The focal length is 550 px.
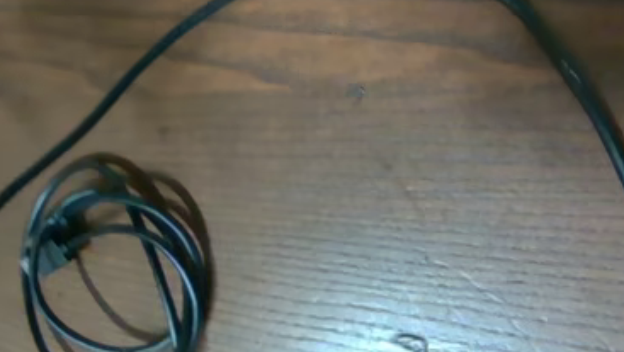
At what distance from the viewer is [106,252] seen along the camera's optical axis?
0.258 meters

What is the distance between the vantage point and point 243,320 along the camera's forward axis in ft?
0.746

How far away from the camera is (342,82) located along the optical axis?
21.0 centimetres

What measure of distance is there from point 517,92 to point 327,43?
0.228ft

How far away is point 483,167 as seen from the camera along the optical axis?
0.190 metres

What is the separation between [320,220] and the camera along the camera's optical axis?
21.3 cm

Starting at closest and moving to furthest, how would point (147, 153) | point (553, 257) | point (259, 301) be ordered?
1. point (553, 257)
2. point (259, 301)
3. point (147, 153)

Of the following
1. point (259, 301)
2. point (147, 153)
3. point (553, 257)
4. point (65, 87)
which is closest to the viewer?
point (553, 257)

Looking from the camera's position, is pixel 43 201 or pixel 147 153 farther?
pixel 43 201

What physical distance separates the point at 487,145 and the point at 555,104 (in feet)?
0.076

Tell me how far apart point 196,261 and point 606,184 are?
154mm

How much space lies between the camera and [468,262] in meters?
0.192

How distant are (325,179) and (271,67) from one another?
0.164 ft

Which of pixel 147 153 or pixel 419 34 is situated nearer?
pixel 419 34

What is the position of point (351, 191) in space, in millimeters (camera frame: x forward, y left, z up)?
(209, -14, -6)

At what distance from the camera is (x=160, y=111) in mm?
243

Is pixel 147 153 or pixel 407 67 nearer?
pixel 407 67

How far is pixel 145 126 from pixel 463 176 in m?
0.139

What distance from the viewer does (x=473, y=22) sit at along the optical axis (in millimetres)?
192

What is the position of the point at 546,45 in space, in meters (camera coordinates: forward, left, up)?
(0.182, -0.072, 0.040)

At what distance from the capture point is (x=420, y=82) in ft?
0.651

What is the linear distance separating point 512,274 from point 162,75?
0.534ft

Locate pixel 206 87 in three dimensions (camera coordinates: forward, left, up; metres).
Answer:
(0.234, 0.045, 0.037)
